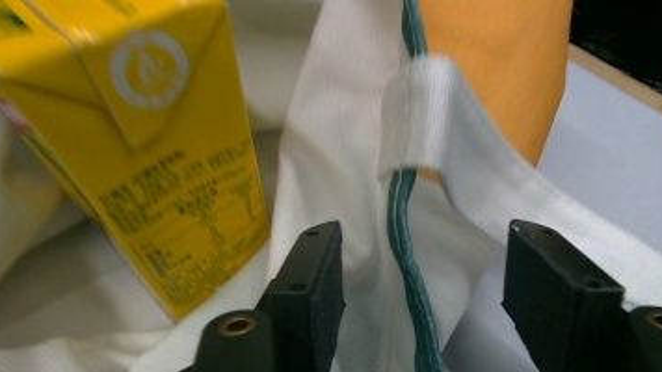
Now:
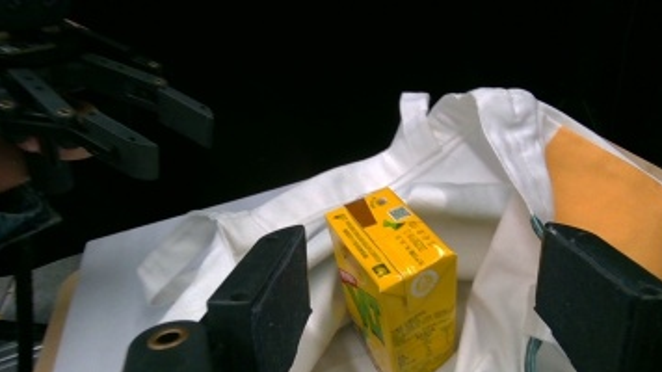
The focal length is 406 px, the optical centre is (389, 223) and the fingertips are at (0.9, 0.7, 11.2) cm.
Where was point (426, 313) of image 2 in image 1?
[188, 157]
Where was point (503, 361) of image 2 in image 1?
[348, 233]
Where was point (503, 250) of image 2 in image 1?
[332, 46]
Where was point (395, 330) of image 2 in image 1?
[110, 194]
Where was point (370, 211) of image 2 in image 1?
out of view
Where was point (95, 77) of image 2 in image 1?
out of view
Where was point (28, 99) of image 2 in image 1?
out of view
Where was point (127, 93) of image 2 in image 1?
out of view
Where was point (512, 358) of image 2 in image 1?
[363, 224]
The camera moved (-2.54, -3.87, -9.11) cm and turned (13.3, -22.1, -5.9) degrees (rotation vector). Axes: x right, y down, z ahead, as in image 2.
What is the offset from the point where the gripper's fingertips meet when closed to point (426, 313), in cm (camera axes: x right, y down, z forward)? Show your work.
In image 1: (188, 157)
Lens distortion: small
Corrected for the turn = (188, 157) rotated by (-13.3, 22.1, 5.9) degrees = (363, 244)
Shift in y = 244 - 313 = -69 px
Pixels from centre = 244 - 223 = 21 px
Depth = (focal length × move down - pixels from centre × move ahead) / shift = (406 × (-3.87) - 21 × (-9.11)) / (-69) = (-1571.22 - (-191.31)) / (-69) = -1379.91 / (-69) = 20.0 cm
Right of the camera = (x - centre x) × depth / focal length = (426 - 389) × 20.0 / 406 = 1.8 cm
Down from the camera = (y - centre y) × depth / focal length = (313 - 223) × 20.0 / 406 = 4.4 cm
Offset = (right, down, depth) - fingertips = (1.8, 4.4, 20.0) - (0.9, 0.7, 11.2) = (0.9, 3.7, 8.8) cm
Between the fingers? no
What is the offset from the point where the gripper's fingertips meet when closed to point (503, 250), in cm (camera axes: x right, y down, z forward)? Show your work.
In image 1: (332, 46)
Lens distortion: small
Corrected for the turn = (332, 46) rotated by (-13.3, 22.1, 5.9) degrees = (503, 150)
Shift in y = 150 - 250 = -100 px
Pixels from centre = 150 - 223 = -73 px
Depth = (focal length × move down - pixels from centre × move ahead) / shift = (406 × (-3.87) - (-73) × (-9.11)) / (-100) = (-1571.22 - 665.03) / (-100) = -2236.25 / (-100) = 22.4 cm
Right of the camera = (x - centre x) × depth / focal length = (503 - 389) × 22.4 / 406 = 6.3 cm
Down from the camera = (y - centre y) × depth / focal length = (250 - 223) × 22.4 / 406 = 1.5 cm
Offset = (right, down, depth) - fingertips = (6.3, 1.5, 22.4) - (0.9, 0.7, 11.2) = (5.4, 0.8, 11.2) cm
Between the fingers? no
